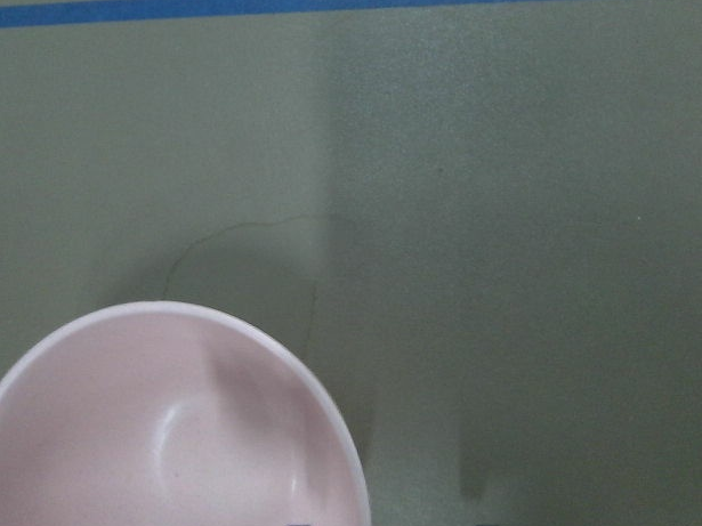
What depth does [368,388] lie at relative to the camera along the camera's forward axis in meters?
0.196

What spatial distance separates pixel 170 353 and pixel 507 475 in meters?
0.124

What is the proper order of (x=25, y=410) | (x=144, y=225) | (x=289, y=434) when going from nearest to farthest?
(x=25, y=410) < (x=289, y=434) < (x=144, y=225)

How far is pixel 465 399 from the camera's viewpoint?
19.1cm

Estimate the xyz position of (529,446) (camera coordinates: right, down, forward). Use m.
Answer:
(0.063, 0.065, 0.187)

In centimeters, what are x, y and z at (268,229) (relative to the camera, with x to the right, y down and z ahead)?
(-3.2, -1.3, 20.7)

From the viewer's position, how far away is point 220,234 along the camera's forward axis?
210mm

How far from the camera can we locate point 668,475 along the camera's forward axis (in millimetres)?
180

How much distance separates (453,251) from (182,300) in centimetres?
10.8

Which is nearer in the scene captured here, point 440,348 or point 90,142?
point 440,348

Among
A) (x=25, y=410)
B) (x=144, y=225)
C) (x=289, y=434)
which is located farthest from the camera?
(x=144, y=225)

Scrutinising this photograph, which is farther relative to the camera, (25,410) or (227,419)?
(227,419)

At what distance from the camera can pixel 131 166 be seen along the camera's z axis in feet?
0.714

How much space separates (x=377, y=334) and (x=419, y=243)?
3.8 centimetres

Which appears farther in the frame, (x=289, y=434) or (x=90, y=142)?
(x=90, y=142)

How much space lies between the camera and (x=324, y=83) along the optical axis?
0.210 metres

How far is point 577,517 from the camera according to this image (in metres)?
0.182

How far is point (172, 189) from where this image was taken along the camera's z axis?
21.4 cm

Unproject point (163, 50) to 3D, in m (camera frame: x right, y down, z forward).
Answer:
(-0.079, -0.089, 0.221)

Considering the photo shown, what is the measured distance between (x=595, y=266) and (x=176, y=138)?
0.170 metres

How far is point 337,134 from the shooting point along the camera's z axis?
0.207 m

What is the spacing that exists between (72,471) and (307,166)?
0.441 feet

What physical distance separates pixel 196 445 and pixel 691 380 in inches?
6.86
